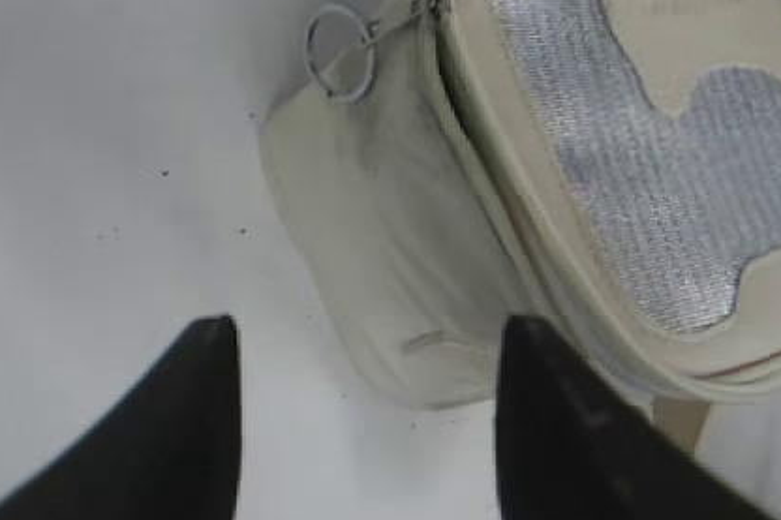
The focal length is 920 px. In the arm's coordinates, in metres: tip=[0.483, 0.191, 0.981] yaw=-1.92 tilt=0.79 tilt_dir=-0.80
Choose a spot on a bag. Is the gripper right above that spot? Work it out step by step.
Bag: pixel (643, 126)
Where the gripper would land: (94, 427)
Offset right in the image ~ 0.123 m
Offset up in the image ~ 0.081 m
Image right, in the arm's axes = (cos(yaw), sin(yaw)) = (cos(-1.92), sin(-1.92)) = (-0.342, -0.940)
Image up, in the arm's axes = (-sin(yaw), cos(yaw)) = (0.940, -0.342)
Move = offset right * image right + offset up * image up = 0.123 * (-0.342, -0.940) + 0.081 * (0.940, -0.342) = (0.034, -0.143) m
New position = tip + move = (0.483, 0.191) + (0.034, -0.143) = (0.517, 0.048) m
Distance to move = sqrt(0.034**2 + (-0.143)**2) = 0.147 m
Lined up (within 0.02 m)? 0.147 >= 0.02, so no
